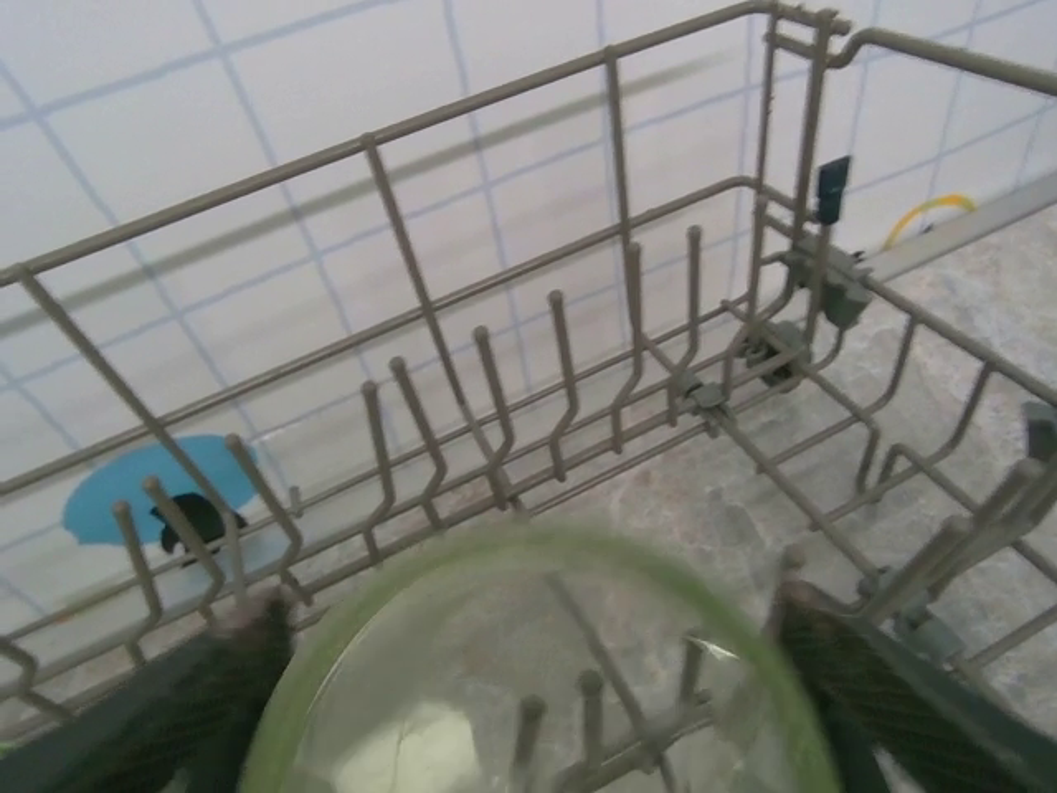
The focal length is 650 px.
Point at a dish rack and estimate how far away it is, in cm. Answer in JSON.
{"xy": [772, 356], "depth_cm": 28.7}
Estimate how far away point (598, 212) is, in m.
0.311
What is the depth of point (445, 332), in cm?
31.4
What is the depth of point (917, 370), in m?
0.311
